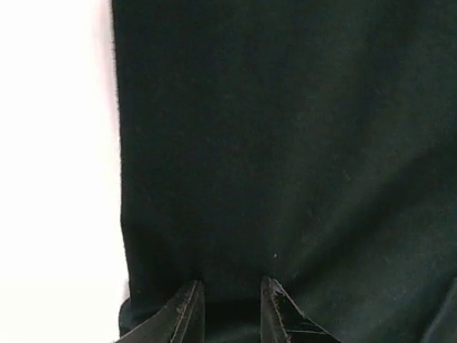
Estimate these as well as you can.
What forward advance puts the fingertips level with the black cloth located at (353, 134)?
0.9 inches

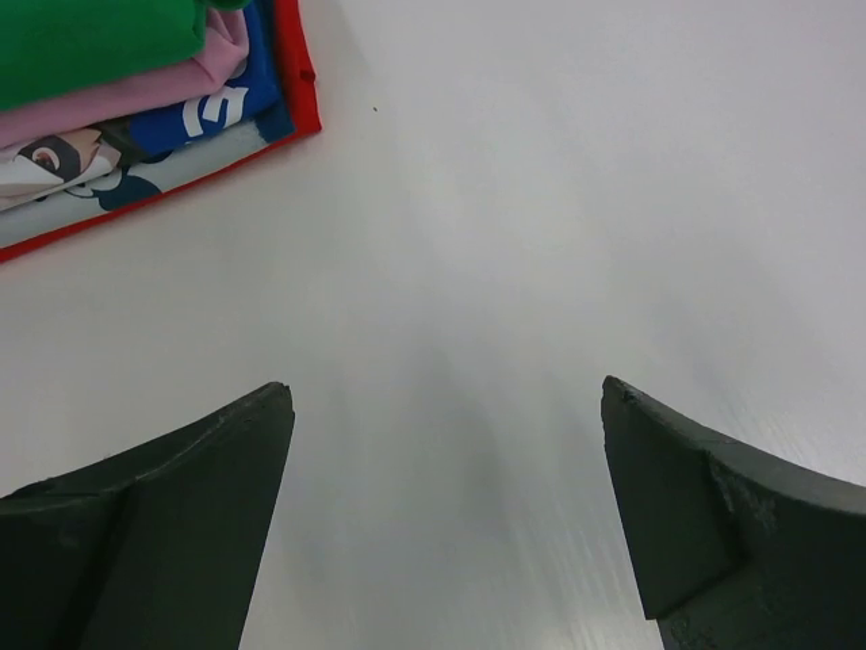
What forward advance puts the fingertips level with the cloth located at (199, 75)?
6.1 inches

